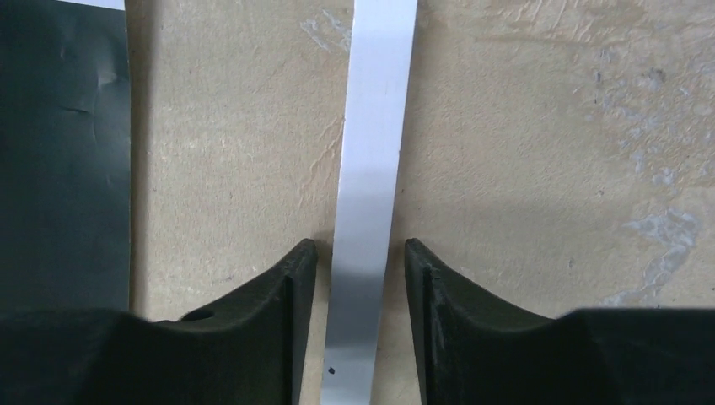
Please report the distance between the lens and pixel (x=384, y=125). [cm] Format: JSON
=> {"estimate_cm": 13}
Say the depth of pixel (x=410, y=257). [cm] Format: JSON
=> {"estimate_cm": 12}
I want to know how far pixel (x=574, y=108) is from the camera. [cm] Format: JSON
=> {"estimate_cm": 14}
